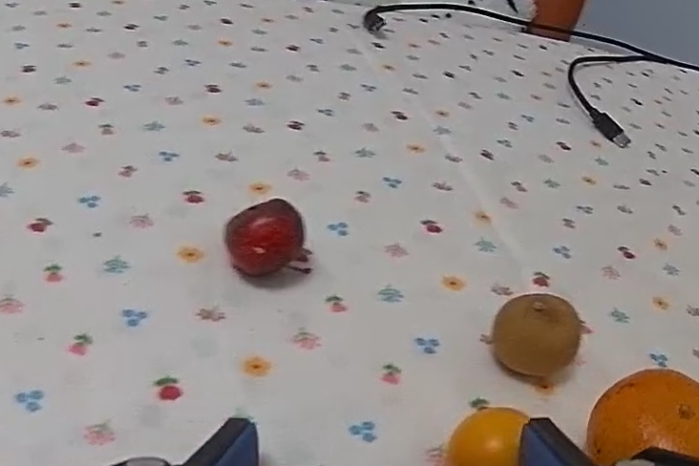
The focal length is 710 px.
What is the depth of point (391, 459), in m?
0.18
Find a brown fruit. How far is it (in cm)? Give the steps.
Location: (535, 335)
Endpoints: (492, 328), (580, 341)
Size in the image = √((580 - 492)² + (341 - 328)²) = 89 px
Physical size ≈ 2.7 cm
Distance from the camera = focal length × physical size / size in the image = 710 × 2.7 / 89 = 21.5 cm
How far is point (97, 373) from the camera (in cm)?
17.9
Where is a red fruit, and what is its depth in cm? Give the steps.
Location: (264, 236)
Endpoints: (228, 252), (302, 224)
Size in the image = √((302 - 228)² + (252 - 224)²) = 79 px
Physical size ≈ 2.4 cm
Distance from the camera = focal length × physical size / size in the image = 710 × 2.4 / 79 = 21.6 cm
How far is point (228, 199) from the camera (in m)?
0.26
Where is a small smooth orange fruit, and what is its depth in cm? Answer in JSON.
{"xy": [482, 447], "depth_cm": 17.3}
